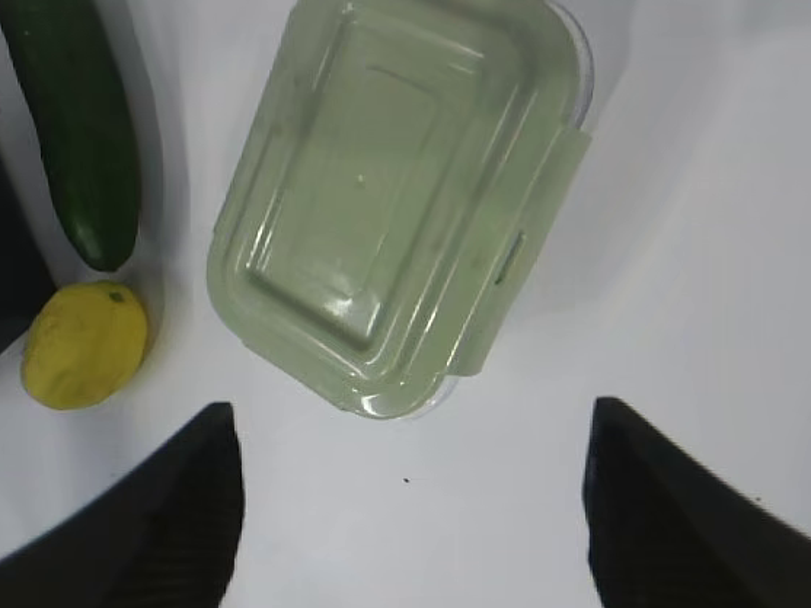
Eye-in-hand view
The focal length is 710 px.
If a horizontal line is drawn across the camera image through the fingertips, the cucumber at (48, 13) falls above it.
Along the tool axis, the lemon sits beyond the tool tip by 18.1 cm.
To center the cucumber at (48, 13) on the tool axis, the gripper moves 15.2 cm left and 5.7 cm up.
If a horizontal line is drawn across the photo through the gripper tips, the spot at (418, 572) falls below it.
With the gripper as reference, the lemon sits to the left.
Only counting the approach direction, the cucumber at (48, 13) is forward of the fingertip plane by 24.2 cm.
